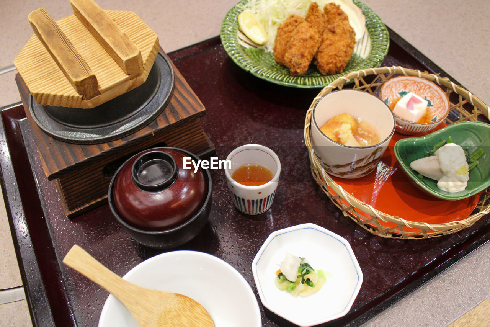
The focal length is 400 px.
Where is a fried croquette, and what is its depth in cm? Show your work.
Location: (335, 41)
Edges: (331, 73), (339, 6)
Span in pixels = √((339 − 331)² + (73 − 6)²) = 67 px
True span ≈ 9.2 cm
Depth = focal length × true span ÷ span in pixels = 400 × 9.2 ÷ 67 = 54.9 cm
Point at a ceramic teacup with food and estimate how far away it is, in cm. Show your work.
Location: (351, 132)
Edges: (342, 177), (358, 90)
Span in pixels = √((358 − 342)² + (177 − 90)²) = 88 px
True span ≈ 9.5 cm
Depth = focal length × true span ÷ span in pixels = 400 × 9.5 ÷ 88 = 43.2 cm
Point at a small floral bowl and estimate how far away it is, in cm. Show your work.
Location: (423, 92)
Edges: (384, 83), (444, 118)
Span in pixels = √((444 − 384)² + (118 − 83)²) = 69 px
True span ≈ 8.2 cm
Depth = focal length × true span ÷ span in pixels = 400 × 8.2 ÷ 69 = 47.5 cm
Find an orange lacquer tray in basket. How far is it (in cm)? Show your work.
Location: (404, 195)
Edges: (332, 177), (467, 215)
Span in pixels = √((467 − 332)² + (215 − 177)²) = 140 px
True span ≈ 15.0 cm
Depth = focal length × true span ÷ span in pixels = 400 × 15.0 ÷ 140 = 42.9 cm
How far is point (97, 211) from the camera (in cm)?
44.3
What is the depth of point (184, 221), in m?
0.367
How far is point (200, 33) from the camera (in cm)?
73.1
